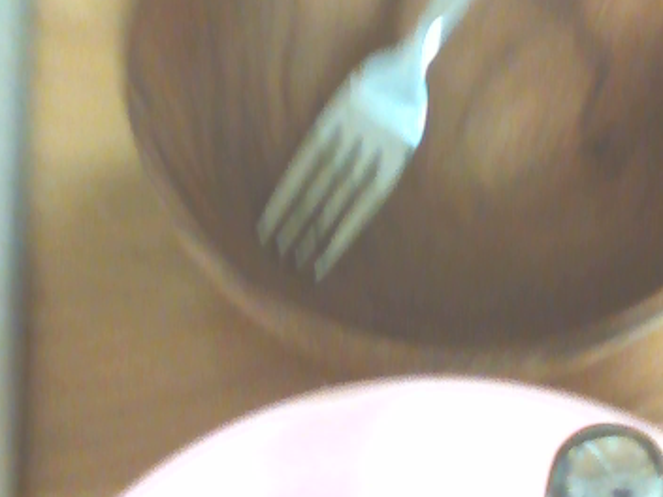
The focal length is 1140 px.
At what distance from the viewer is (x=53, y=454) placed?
12.97 inches

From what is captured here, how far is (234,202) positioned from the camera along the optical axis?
1.080 ft

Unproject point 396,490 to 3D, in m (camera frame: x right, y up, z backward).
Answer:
(0.015, -0.057, -0.274)

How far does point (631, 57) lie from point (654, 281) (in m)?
0.081

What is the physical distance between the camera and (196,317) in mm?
339

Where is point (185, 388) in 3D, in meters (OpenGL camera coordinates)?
(-0.042, -0.041, -0.334)

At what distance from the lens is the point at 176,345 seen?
33.7 centimetres

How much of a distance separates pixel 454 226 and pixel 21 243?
130 millimetres

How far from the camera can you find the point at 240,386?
333mm

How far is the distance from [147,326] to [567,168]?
0.439ft

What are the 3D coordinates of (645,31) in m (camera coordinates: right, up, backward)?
(0.095, 0.066, -0.346)

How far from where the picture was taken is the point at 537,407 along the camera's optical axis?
0.248 m

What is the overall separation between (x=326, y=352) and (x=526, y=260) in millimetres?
78

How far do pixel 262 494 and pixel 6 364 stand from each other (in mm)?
106

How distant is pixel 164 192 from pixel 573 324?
11.2cm

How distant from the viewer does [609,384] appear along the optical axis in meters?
0.327

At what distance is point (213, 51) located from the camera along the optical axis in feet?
1.097

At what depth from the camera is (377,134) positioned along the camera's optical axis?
340 mm
